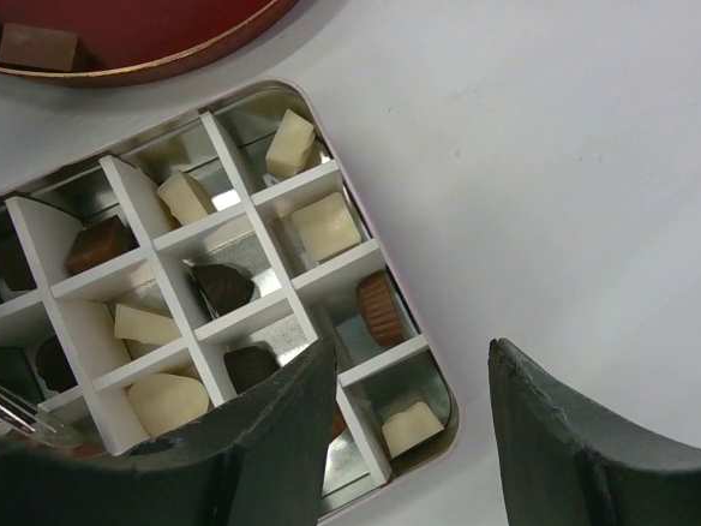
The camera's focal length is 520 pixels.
Q1. Should the chocolate at 102,243 be slid right or left to be centred horizontally, assuming the camera doesn't move?
A1. right

Q2. From the camera's view, does the gripper sit left or right of the glossy red plate at 151,39?
A2. right

Q3. If the glossy red plate at 151,39 is your reference, is the chocolate at 102,243 up or down in this image?
A3. down

Q4. Would the gripper's fingertips be past the chocolate at 102,243 after a 13 cm push forward? (yes/no)
A4. yes

